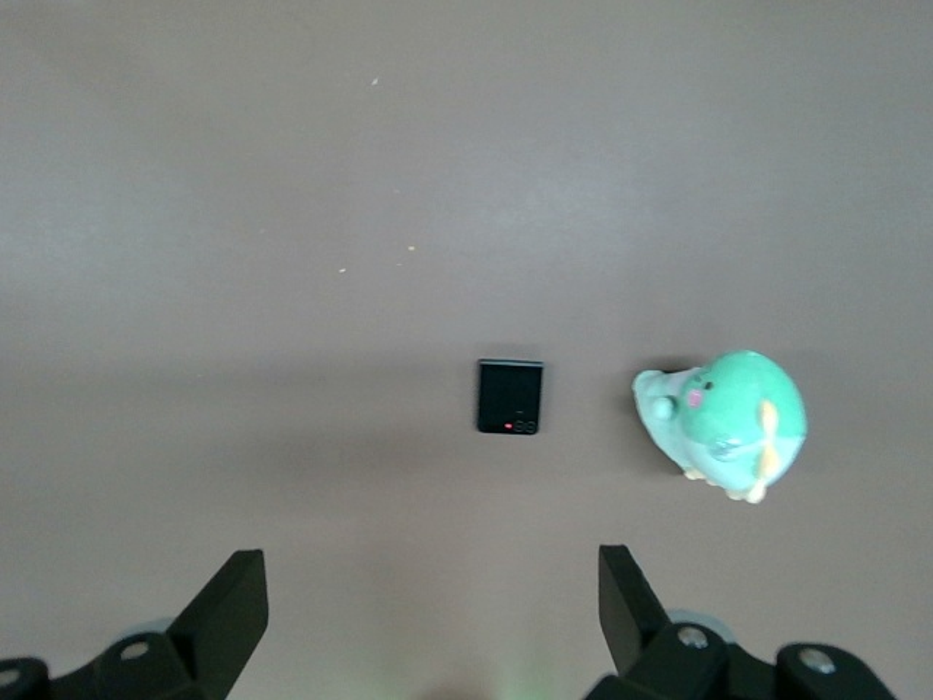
Question: How far does the plush toy at [720, 420] sit to either side of the jaws (millimetres)?
Answer: Right 227 mm.

Question: What's the range from the camera to the plush toy at [720, 420] (millimetres)?
Answer: 477 mm.

